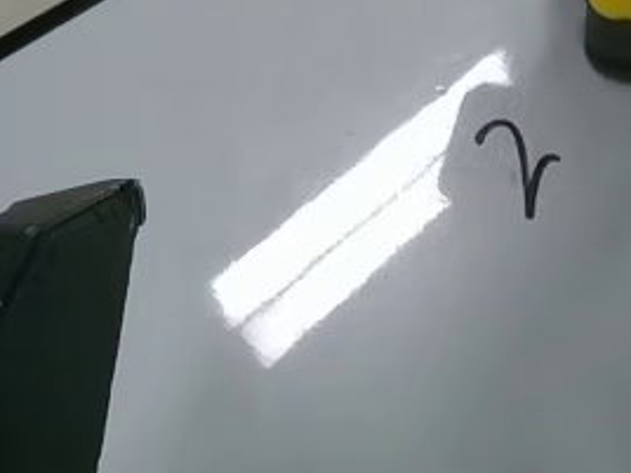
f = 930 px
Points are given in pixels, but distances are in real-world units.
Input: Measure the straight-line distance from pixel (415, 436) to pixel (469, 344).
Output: It's about 21 millimeters.
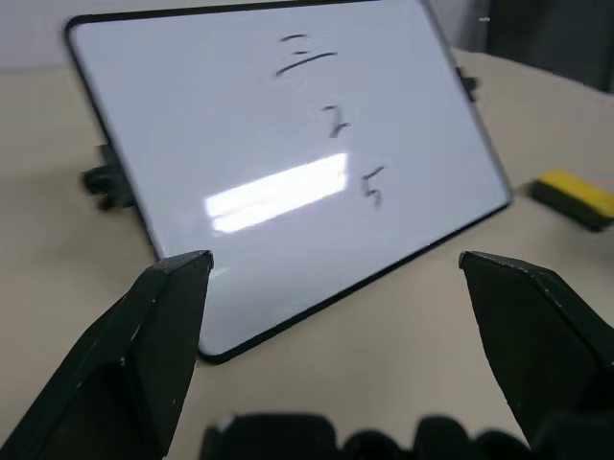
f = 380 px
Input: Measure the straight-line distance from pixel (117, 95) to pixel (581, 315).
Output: It's about 221 millimeters.
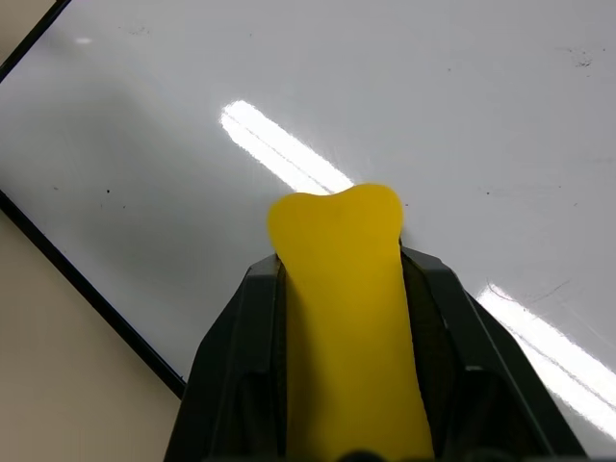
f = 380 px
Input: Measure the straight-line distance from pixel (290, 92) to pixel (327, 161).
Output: It's about 29 millimeters.
